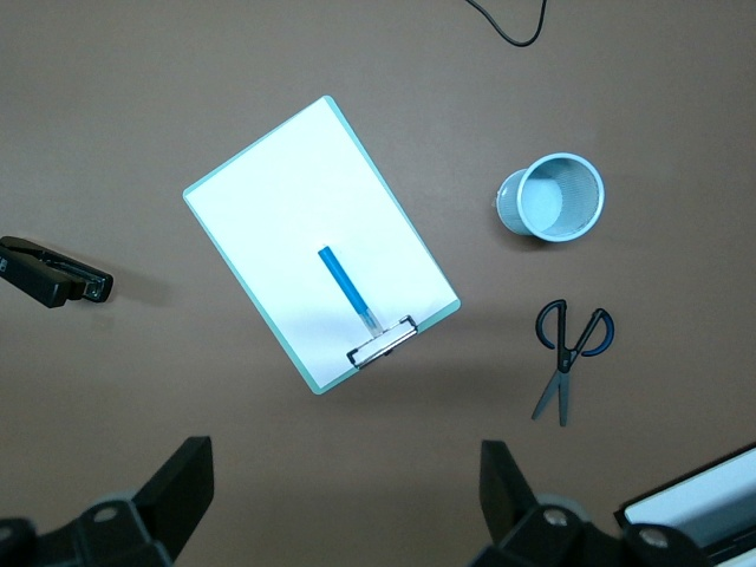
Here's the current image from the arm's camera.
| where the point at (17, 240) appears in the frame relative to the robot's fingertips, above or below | above |
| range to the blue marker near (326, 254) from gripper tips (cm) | 41 |
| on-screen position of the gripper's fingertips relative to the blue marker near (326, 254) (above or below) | below |
